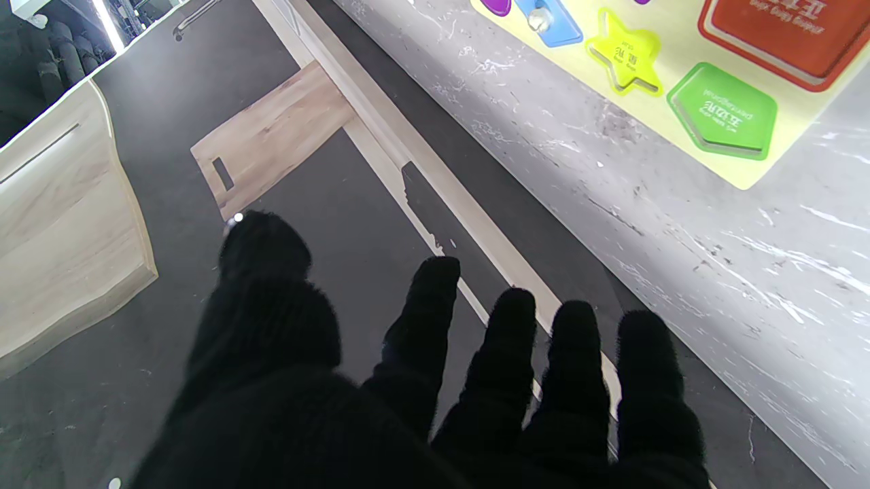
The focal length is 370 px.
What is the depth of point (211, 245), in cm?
60.9
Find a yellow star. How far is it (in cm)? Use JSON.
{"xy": [626, 58], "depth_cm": 18.6}
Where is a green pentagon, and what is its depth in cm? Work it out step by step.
Position in the image: (724, 113)
Opposite edges: (672, 88), (771, 142)
Span in the image = √((771 - 672)² + (142 - 88)²) = 113 px
Physical span ≈ 4.6 cm
Depth = focal length × physical span / span in the image = 370 × 4.6 / 113 = 15.1 cm
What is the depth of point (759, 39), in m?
0.127
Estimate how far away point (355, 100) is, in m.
0.672
